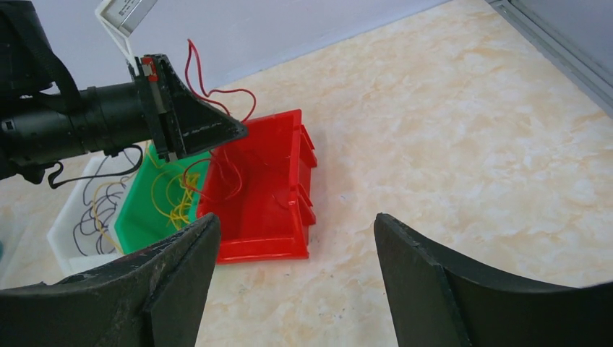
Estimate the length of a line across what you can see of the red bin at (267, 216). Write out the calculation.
Real span ~ 18.1 cm
Opposite edges: (252, 119), (261, 260)
Span in the image = sqrt((261 - 252)**2 + (260 - 119)**2) = 141 px
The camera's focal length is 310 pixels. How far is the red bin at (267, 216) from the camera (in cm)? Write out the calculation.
Distance from the camera = focal length * real span / span in the image = 310 * 18.1 / 141 = 39.8 cm
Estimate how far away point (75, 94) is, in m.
0.255
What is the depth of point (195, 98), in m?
0.311
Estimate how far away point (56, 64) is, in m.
0.240
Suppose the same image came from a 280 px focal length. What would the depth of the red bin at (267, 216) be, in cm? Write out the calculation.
Distance from the camera = focal length * real span / span in the image = 280 * 18.1 / 141 = 35.9 cm
